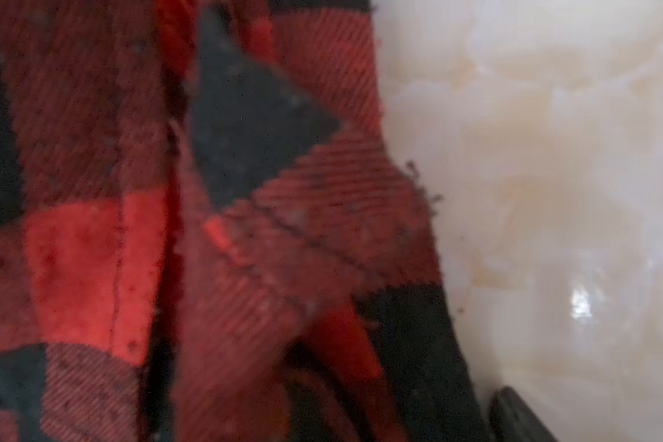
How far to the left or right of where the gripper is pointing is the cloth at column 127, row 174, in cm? Left: 4.2 cm.
